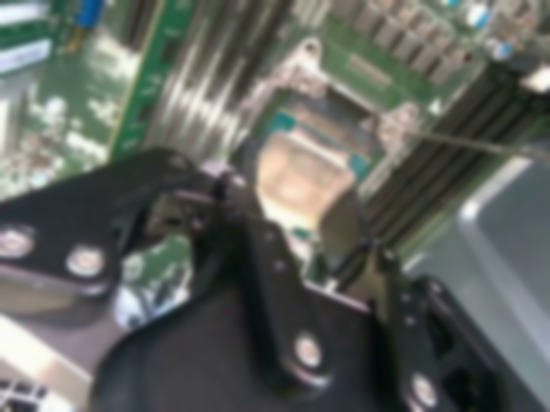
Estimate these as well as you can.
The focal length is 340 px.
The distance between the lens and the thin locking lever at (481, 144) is 12 cm.
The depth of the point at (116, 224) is 8 cm.
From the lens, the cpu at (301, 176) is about 14 cm away.
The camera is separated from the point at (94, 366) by 6 cm.
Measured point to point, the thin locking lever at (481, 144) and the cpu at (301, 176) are 7 cm apart.
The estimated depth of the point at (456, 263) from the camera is 18 cm.
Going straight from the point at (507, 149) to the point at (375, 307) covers 7 cm.
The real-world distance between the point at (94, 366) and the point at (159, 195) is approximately 5 cm.
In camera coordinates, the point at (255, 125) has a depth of 17 cm.
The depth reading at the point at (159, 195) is 9 cm.
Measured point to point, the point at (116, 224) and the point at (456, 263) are 17 cm apart.
